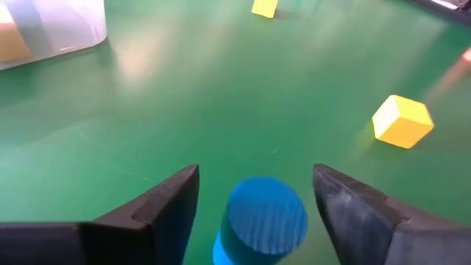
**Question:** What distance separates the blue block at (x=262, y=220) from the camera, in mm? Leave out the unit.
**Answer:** 77

